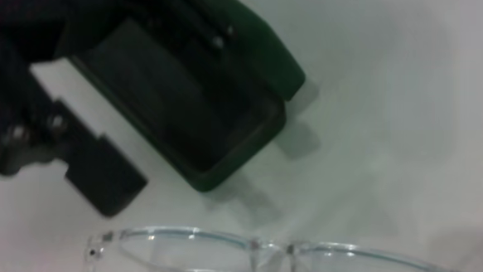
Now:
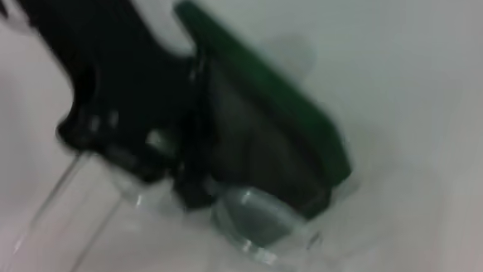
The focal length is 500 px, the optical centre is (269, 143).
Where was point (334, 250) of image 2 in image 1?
[302, 162]
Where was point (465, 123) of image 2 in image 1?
out of view
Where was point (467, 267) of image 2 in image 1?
[455, 153]
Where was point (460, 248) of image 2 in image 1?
[444, 133]
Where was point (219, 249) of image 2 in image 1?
[173, 186]
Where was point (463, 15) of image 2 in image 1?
out of view
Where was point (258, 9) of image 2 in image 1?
out of view
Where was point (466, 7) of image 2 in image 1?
out of view
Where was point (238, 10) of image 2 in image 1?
out of view
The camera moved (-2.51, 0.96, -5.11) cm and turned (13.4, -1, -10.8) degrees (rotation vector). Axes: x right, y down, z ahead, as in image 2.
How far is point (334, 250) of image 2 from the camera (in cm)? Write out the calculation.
Same point in image 1: (302, 162)
Lens distortion: small
With the camera's turn undone = (302, 162) rotated by (-13.4, 1, 10.8) degrees = (297, 289)
Shift in y = 289 − 250 = 39 px
Pixels from centre = 289 − 143 = 146 px
Depth = (focal length × move down − pixels from centre × move ahead) ÷ shift = (500 × 0.96 − 146 × (-5.11)) ÷ 39 = (480 − (-746.06)) ÷ 39 = 1226.06 ÷ 39 = 31.4 cm
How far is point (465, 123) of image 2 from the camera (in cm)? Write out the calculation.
Same point in image 1: out of view, so can't triangulate
Depth ≈ 37.5 cm
